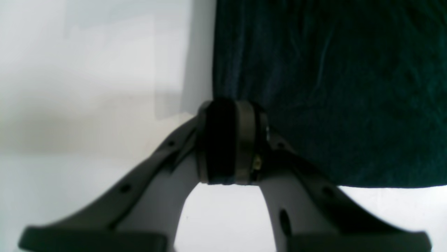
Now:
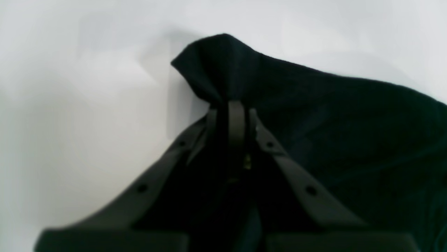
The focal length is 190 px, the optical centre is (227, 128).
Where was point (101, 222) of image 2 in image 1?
on the gripper
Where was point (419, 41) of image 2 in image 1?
out of view
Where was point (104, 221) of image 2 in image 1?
on the gripper
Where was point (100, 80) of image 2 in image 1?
out of view
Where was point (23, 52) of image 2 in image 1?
out of view
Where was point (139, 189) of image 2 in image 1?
on the gripper
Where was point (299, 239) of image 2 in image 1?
on the gripper
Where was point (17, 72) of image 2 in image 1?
out of view
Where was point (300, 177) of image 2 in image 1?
on the gripper
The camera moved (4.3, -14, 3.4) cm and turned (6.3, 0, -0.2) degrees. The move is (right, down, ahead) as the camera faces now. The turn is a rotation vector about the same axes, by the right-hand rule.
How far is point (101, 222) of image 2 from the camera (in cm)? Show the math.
In image 1: it moves with the camera, so can't triangulate
Depth by eye ≈ 5.0 cm
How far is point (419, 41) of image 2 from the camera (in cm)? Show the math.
In image 1: out of view, so can't triangulate
Depth by eye ≈ 18.4 cm
